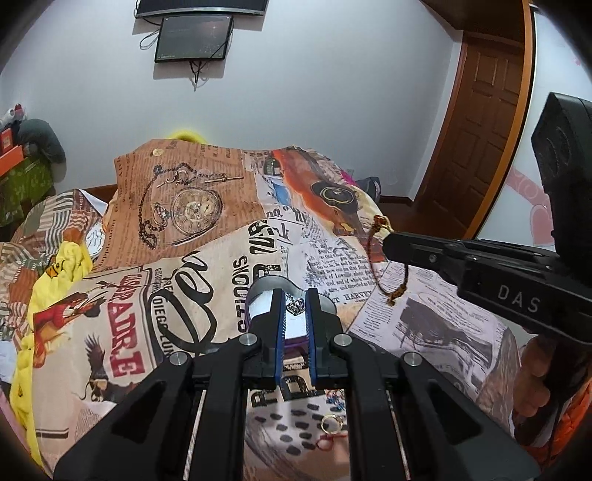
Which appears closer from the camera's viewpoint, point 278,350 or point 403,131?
point 278,350

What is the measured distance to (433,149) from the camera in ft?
5.708

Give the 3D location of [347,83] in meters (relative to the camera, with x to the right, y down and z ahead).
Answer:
(0.339, -1.037, 1.240)

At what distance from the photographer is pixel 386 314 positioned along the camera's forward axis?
0.271m

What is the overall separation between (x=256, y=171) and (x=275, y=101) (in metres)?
0.774

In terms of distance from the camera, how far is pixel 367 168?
1.764m

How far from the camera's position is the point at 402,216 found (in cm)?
195.2

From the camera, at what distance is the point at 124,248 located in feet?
1.300

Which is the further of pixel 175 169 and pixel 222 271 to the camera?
pixel 175 169

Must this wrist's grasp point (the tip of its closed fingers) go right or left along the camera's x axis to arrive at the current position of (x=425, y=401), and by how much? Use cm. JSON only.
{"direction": "right", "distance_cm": 3.8}

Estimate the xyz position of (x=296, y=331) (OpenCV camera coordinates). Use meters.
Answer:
(0.000, 0.089, 0.206)

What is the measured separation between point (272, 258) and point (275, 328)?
23.1cm

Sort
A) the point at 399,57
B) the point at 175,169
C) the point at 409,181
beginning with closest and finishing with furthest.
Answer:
1. the point at 175,169
2. the point at 399,57
3. the point at 409,181

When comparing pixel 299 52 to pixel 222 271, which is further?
pixel 299 52

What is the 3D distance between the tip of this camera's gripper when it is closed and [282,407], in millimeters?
114

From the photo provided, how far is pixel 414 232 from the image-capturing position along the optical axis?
1.780 meters

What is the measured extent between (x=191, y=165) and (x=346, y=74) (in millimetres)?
1270

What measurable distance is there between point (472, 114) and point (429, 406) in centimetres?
216.6

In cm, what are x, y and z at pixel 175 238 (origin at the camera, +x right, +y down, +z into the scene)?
(-26.1, 0.1, 44.2)

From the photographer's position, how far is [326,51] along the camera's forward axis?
105.9 cm

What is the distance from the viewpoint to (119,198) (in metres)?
0.449

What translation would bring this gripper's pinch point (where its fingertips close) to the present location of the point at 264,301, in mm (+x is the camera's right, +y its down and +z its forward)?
(-35, 36, 114)

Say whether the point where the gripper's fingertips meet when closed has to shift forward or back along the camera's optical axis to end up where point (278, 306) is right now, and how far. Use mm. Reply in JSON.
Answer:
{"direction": "back", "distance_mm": 27}

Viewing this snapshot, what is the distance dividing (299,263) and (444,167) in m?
1.999

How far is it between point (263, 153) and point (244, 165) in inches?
4.60

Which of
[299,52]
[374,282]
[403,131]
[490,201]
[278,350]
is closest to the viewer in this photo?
[278,350]
